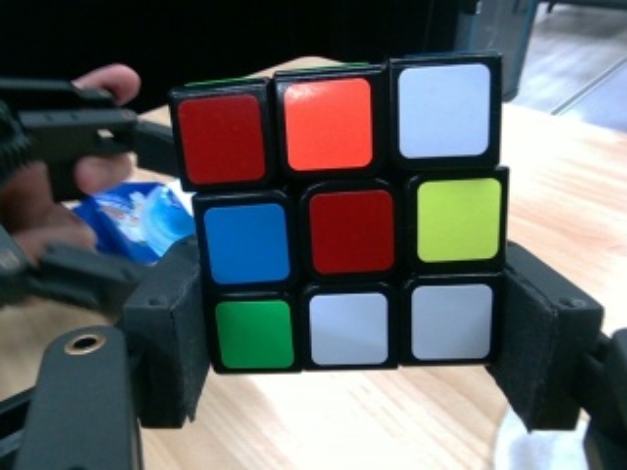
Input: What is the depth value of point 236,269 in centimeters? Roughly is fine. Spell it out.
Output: eight centimetres
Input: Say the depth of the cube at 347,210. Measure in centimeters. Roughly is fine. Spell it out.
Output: eight centimetres
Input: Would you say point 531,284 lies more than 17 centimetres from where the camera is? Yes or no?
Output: no
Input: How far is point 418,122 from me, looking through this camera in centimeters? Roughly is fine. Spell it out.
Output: seven centimetres
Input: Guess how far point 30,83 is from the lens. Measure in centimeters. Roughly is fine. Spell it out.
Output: nineteen centimetres
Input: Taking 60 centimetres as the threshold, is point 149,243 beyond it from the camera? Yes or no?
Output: no
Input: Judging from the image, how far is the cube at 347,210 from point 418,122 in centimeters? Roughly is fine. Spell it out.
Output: two centimetres
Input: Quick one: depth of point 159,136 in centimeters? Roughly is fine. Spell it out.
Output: twenty centimetres
